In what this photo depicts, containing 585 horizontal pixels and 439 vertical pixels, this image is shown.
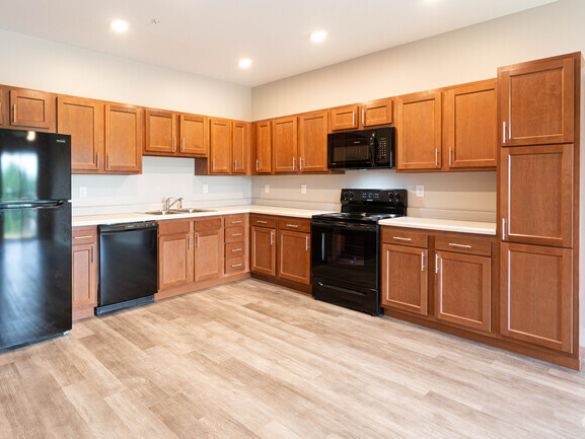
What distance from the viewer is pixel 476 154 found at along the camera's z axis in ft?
10.7

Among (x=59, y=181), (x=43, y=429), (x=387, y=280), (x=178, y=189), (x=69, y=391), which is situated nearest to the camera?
(x=43, y=429)

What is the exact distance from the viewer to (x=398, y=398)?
2.25 meters

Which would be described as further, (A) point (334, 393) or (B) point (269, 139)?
(B) point (269, 139)

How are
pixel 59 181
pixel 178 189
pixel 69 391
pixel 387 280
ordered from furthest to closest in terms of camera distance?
pixel 178 189 → pixel 387 280 → pixel 59 181 → pixel 69 391

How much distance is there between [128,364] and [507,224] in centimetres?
284

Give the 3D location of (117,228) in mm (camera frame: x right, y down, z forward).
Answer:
(-1656, 86, 3607)

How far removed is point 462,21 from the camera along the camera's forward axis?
3.46m

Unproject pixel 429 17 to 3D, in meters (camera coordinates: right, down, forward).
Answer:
(1.17, -1.73, 3.37)

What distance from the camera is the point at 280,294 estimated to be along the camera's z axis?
4.36 m

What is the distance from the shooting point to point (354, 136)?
407 centimetres

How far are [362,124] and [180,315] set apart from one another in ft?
8.63

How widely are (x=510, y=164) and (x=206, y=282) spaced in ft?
10.8

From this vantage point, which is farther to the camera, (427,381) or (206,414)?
(427,381)

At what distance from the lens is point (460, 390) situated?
7.72ft

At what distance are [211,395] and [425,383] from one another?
1.31m

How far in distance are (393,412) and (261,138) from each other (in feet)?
12.6

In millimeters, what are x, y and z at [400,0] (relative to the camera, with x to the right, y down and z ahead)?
(839, -1700, 3041)

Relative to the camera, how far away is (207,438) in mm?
1876

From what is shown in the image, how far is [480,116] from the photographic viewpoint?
324 centimetres

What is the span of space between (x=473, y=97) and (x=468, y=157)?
0.49 m

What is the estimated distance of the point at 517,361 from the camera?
2.79 metres
